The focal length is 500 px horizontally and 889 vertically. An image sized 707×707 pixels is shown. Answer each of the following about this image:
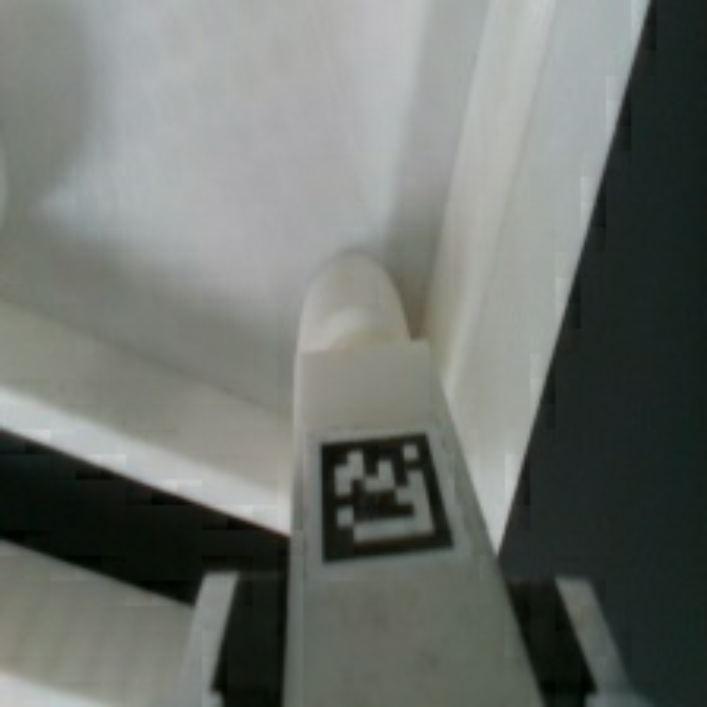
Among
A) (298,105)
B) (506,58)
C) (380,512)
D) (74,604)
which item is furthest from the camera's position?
(74,604)

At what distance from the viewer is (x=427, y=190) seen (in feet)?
0.47

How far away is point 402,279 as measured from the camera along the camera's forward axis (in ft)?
0.48

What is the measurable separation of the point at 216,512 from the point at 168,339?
3.7cm

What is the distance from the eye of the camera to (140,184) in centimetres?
13.7

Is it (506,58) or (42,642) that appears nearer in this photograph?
(506,58)

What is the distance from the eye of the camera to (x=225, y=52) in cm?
13.1

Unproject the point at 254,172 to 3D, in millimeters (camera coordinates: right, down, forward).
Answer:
(-29, -27, 138)

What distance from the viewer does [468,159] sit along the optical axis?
0.426 ft

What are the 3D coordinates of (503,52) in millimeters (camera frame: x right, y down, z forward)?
(34, -39, 116)

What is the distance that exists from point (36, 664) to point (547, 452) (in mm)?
164

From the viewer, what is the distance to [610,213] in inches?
5.89

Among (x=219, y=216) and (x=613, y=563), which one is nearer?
(x=219, y=216)

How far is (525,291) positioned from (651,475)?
0.08 m

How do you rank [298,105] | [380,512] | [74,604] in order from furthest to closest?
1. [74,604]
2. [298,105]
3. [380,512]

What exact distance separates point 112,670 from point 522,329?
13.4cm

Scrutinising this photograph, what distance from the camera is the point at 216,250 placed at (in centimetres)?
14.3

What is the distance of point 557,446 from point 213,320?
0.11 meters

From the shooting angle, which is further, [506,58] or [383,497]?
[506,58]

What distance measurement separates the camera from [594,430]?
0.545 feet

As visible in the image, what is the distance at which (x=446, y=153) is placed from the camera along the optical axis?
140 millimetres

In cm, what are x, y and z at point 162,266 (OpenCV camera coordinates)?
(-5.6, -1.3, 14.3)

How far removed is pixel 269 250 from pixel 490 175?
6.3 cm
